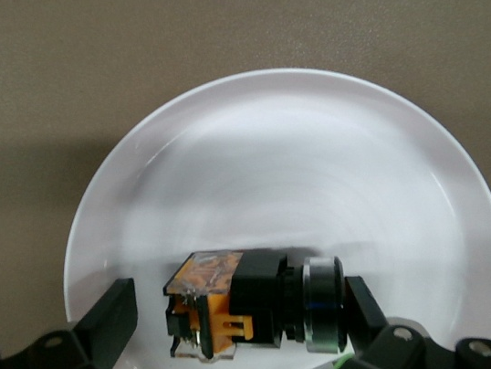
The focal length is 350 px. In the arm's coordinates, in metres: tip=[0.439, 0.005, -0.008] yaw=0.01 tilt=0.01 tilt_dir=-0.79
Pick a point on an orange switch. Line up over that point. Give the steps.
Orange switch: pixel (244, 299)
Spot straight below the gripper: (239, 283)
Error right in the image ~ 0.003 m
Error up in the image ~ 0.012 m (measured parallel to the ground, though from here the point appears below the landing spot)
Image right, in the arm's axes = (cos(yaw), sin(yaw)) = (cos(0.01), sin(0.01)) = (1.000, 0.010)
Image up, in the arm's axes = (-sin(yaw), cos(yaw)) = (-0.010, 1.000)
Move = error right * image right + error up * image up = 0.003 * (1.000, 0.010) + 0.012 * (-0.010, 1.000) = (0.003, 0.012) m
Goal = tip + move = (0.439, 0.005) + (0.003, 0.012) = (0.442, 0.017) m
Length of the move = sqrt(0.003**2 + 0.012**2) = 0.012 m
Lined up before moving (within 0.02 m)? 0.012 < 0.02, so yes
